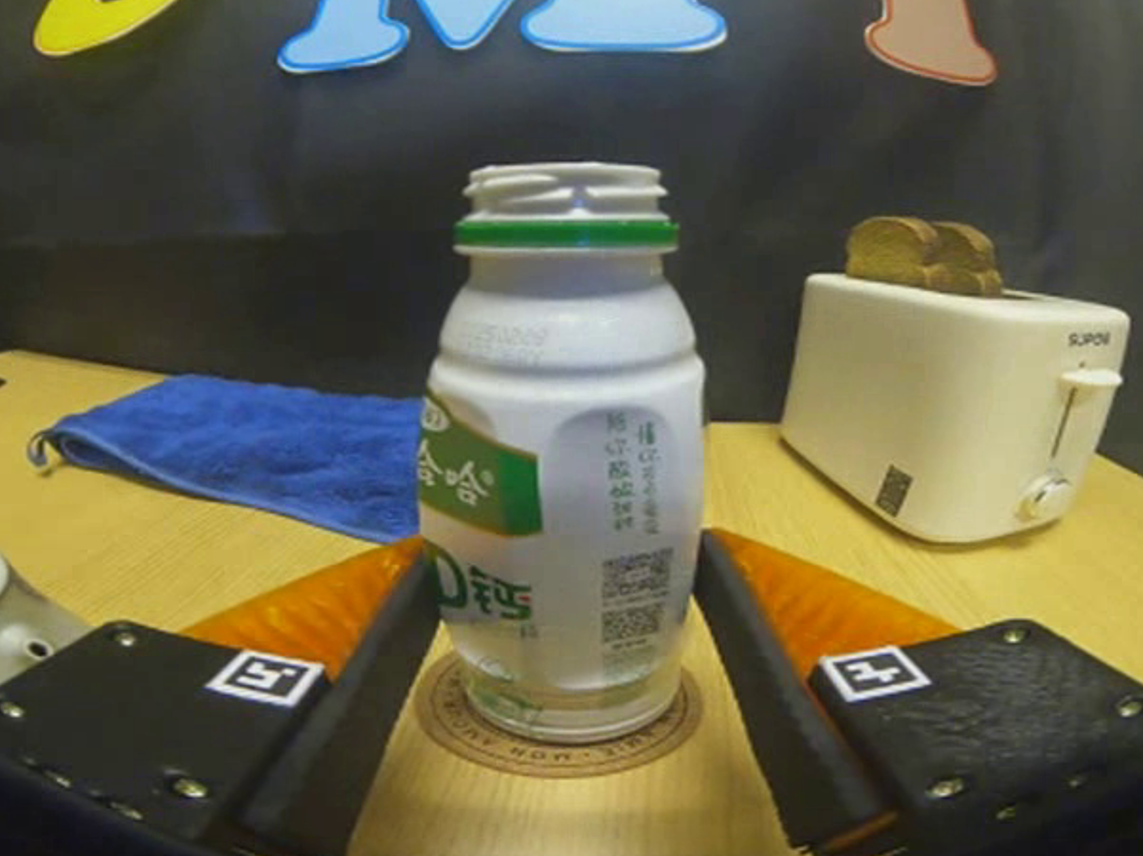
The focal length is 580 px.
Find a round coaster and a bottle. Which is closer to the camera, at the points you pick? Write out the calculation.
Round coaster: at (457, 727), depth: about 13.3 cm
Bottle: at (567, 379), depth: about 9.5 cm
Depths: 9.5 < 13.3
Answer: bottle
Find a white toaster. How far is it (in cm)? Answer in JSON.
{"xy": [948, 408], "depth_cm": 21.7}
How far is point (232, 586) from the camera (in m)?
0.196
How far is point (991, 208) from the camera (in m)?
0.351
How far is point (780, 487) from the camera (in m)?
0.318
